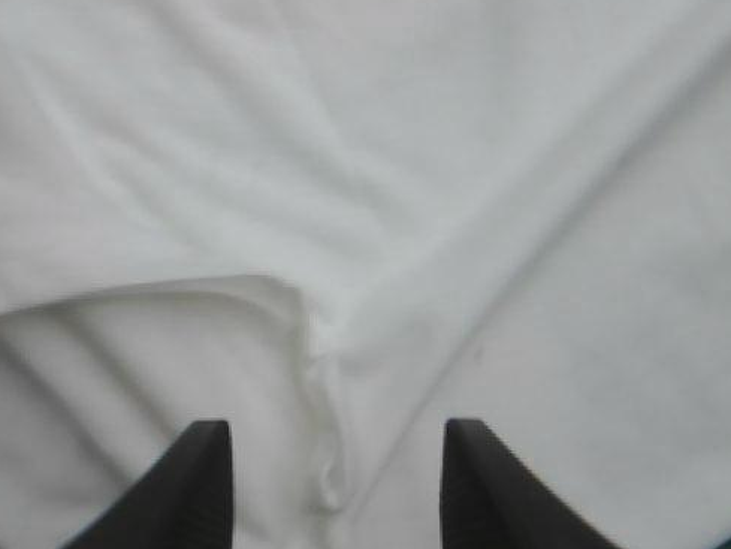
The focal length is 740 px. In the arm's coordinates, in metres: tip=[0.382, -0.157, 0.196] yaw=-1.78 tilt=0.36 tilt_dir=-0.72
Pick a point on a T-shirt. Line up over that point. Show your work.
T-shirt: pixel (328, 359)
Going straight down, the gripper lands at: (275, 362)
Offset right in the picture ≈ 0.016 m
Offset up in the picture ≈ 0.000 m
Picture right, in the arm's axes = (cos(yaw), sin(yaw)) = (cos(-1.78), sin(-1.78)) = (-0.208, -0.978)
Picture up, in the arm's axes = (-sin(yaw), cos(yaw)) = (0.978, -0.208)
Move = offset right × picture right + offset up × picture up = 0.016 × (-0.208, -0.978) + 0.000 × (0.978, -0.208) = (-0.003, -0.016) m
New position = tip + move = (0.382, -0.157) + (-0.003, -0.016) = (0.379, -0.173) m
Distance to move = √((-0.003)² + (-0.016)²) = 0.016 m
Lined up to begin with (within 0.02 m)? 0.016 < 0.02, so yes
